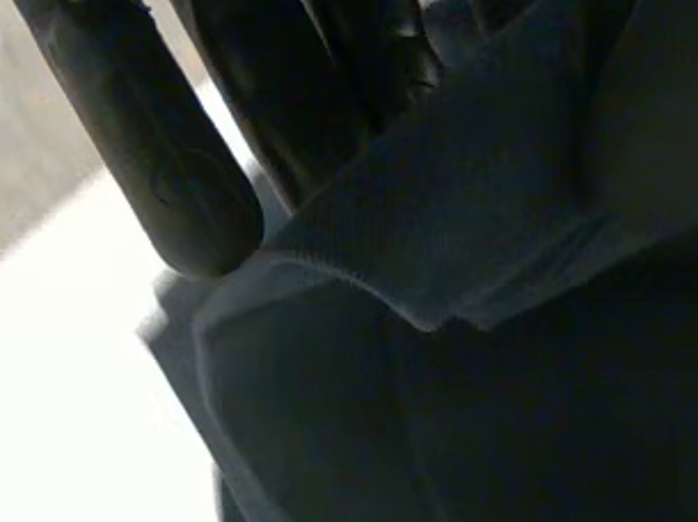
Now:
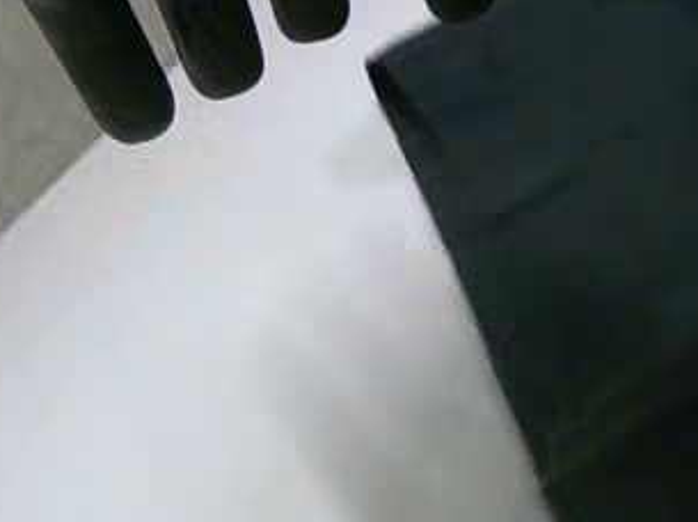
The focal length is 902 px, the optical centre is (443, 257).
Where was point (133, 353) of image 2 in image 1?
[77, 388]
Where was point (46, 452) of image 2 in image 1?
out of view
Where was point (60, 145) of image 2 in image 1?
[37, 201]
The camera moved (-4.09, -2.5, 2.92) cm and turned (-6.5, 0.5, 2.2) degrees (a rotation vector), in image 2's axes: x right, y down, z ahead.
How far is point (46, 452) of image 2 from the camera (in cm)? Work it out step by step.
Same point in image 1: out of view, so can't triangulate
Depth by eye ~ 42.9 cm
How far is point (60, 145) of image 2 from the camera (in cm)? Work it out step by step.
Same point in image 1: (37, 201)
Lens distortion: small
Without the rotation = (37, 201) rotated by (6.5, -0.5, -2.2) degrees = (18, 113)
Shift in x = 18 - 60 = -42 px
Pixels from centre = 18 - 443 = -425 px
Depth = (focal length * move right - pixels from centre * move ahead) / shift = (902 * (-4.09) - (-425) * 2.92) / (-42) = (-3689.18 - (-1241)) / (-42) = -2448.18 / (-42) = 58.3 cm
